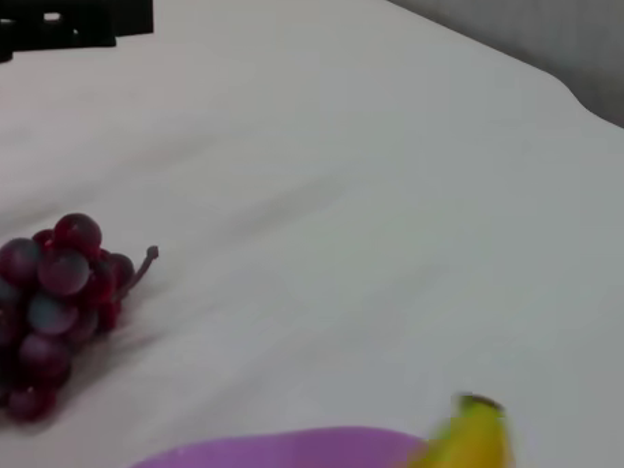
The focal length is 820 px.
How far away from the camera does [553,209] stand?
1.552 feet

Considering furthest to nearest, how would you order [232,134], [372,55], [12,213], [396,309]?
[372,55] → [232,134] → [12,213] → [396,309]

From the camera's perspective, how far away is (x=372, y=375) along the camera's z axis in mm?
367

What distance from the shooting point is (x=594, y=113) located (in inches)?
23.70

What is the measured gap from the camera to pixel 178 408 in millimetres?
349

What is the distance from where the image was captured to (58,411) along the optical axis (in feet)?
1.136

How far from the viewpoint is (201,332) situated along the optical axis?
0.386m

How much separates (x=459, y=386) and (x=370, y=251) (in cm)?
10.0

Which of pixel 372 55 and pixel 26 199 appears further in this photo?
pixel 372 55

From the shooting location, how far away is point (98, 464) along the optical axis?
326mm

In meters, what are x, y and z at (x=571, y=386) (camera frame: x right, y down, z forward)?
(0.116, 0.068, 0.366)

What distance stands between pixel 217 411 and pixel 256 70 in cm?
31.0

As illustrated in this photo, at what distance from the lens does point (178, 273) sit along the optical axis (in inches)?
16.44

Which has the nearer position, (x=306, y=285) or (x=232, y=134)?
(x=306, y=285)

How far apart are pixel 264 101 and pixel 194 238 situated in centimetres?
15.1

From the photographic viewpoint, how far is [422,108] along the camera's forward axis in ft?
1.836

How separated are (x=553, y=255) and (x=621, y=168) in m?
0.107

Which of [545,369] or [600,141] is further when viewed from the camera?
[600,141]

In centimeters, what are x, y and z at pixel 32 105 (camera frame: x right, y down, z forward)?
(-17.9, -8.2, 54.2)

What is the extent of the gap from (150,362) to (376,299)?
4.46 inches

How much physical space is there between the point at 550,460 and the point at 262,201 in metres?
0.215

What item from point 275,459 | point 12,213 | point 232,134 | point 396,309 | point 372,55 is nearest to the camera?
point 275,459

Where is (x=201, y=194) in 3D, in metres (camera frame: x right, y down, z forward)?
(-0.063, -0.022, 0.472)
